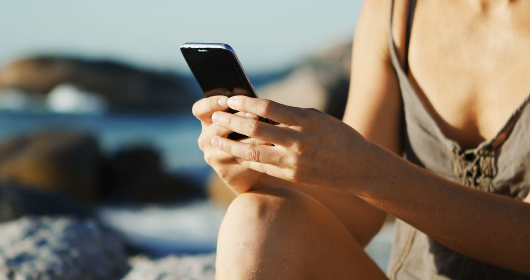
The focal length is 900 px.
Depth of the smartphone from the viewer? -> 88.7 cm
